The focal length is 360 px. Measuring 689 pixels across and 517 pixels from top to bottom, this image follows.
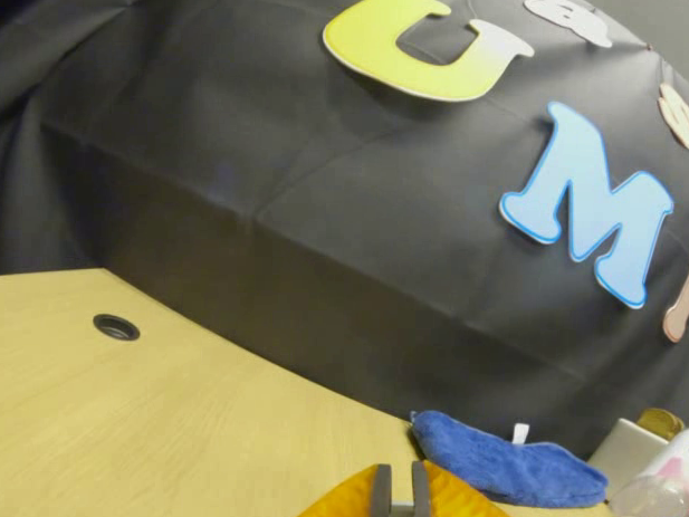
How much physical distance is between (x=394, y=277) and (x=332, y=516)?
432mm

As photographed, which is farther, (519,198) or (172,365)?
(519,198)

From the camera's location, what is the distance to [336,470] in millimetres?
269

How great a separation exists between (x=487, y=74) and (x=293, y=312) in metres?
0.56

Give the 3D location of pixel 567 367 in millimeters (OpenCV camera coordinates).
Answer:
(384, 204, 500)

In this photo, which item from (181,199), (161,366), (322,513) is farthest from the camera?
(181,199)

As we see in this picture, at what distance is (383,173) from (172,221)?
12.55 inches

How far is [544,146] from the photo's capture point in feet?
1.76

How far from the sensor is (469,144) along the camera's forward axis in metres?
0.53

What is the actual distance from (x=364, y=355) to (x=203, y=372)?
0.768 feet

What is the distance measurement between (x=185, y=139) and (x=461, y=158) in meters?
0.42

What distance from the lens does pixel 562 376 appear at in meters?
0.50

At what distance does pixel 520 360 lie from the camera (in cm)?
49.9

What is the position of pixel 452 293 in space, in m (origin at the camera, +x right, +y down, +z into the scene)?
(0.159, 0.056, 0.504)

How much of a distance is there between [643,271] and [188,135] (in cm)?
84.8

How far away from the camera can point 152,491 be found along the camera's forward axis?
14.6 cm

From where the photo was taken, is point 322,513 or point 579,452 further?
point 579,452

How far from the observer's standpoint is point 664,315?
51.4cm

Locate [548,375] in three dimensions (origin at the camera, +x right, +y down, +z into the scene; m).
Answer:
(0.343, 0.217, 0.498)

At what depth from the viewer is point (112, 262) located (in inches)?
19.47

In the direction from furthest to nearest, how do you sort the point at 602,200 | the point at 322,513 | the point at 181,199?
the point at 602,200 > the point at 181,199 > the point at 322,513

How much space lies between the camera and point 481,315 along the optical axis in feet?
1.65

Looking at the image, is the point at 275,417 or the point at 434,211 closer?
the point at 275,417
